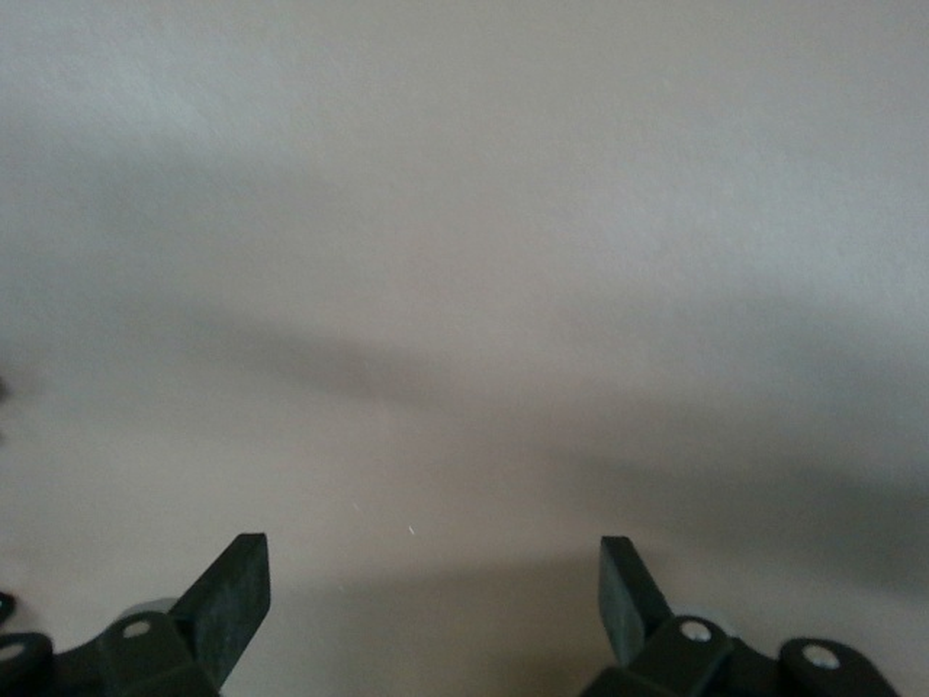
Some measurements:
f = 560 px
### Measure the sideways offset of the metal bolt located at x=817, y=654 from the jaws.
right by 3 in

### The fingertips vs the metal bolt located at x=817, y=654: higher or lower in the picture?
higher

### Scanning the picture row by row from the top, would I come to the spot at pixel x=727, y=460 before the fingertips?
yes

